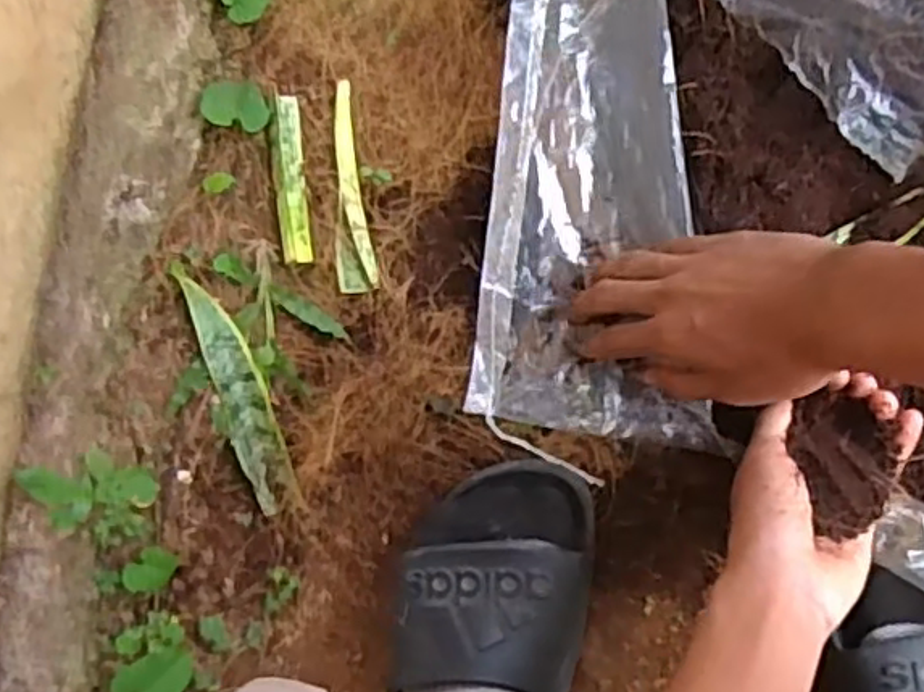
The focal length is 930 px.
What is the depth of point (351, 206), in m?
0.591
